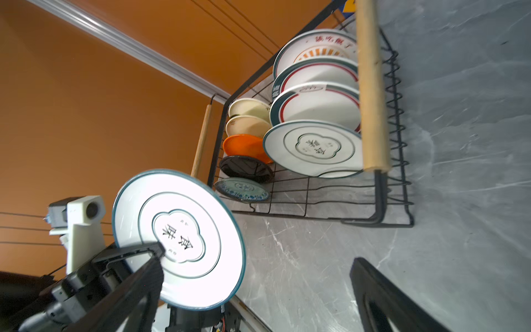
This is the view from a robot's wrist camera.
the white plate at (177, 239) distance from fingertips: 179 millimeters.
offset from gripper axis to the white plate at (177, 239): Left: 101 millimeters and down: 101 millimeters.
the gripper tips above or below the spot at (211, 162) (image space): Below.
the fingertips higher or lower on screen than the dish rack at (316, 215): Lower.
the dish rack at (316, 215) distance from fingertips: 325 millimeters.
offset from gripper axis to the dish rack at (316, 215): Right: 123 millimeters and down: 185 millimeters.
